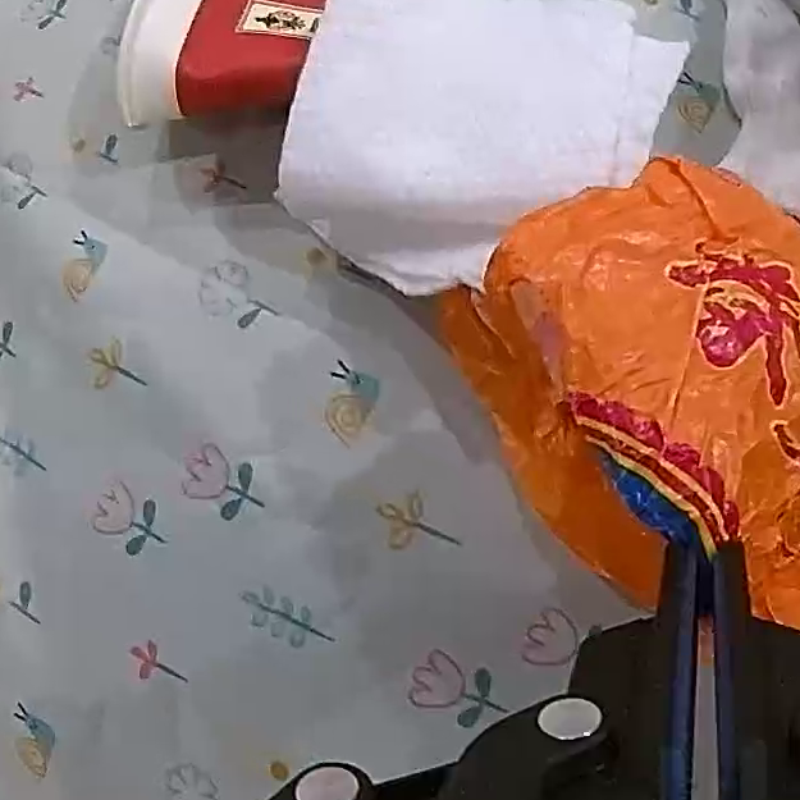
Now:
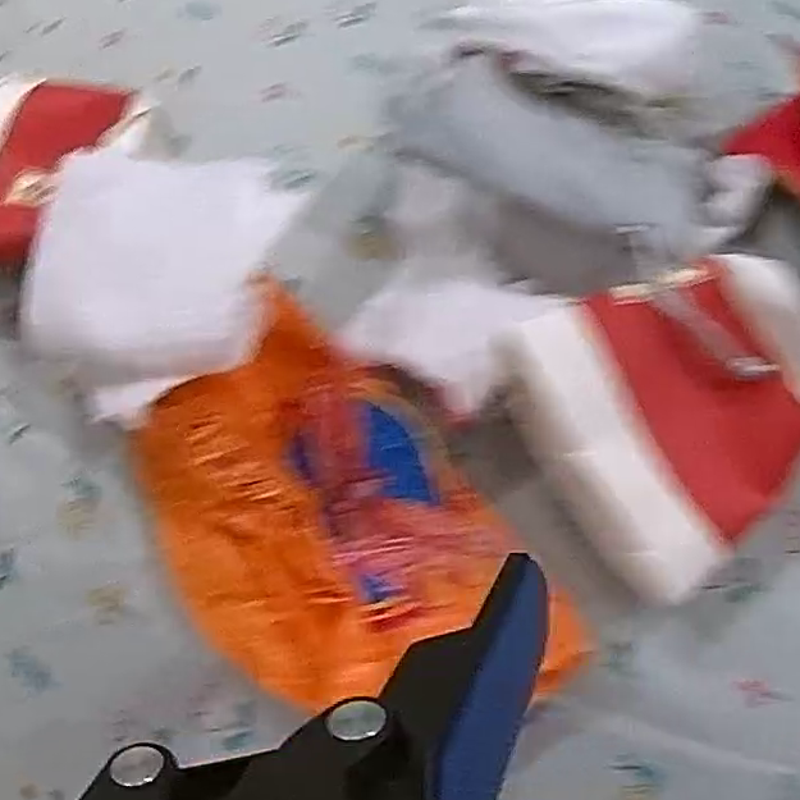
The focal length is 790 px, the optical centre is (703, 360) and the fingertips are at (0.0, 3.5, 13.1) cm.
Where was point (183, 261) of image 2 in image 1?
[530, 103]
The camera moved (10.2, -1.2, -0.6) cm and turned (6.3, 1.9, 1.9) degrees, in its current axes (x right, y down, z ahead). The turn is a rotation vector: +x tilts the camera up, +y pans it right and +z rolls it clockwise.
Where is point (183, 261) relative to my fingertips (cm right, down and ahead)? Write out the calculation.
Same point in image 1: (530, 103)
Lens distortion: too large to triangulate
Estimated depth ≈ 18.7 cm
Right of the camera ≈ -14.7 cm
Down from the camera ≈ -2.8 cm
From the fingertips = (right, down, depth) - fingertips = (-14.7, -2.8, 18.7) - (0.0, 3.5, 13.1) = (-14.7, -6.3, 5.6) cm
If I closed now, would that point be between the fingertips? no
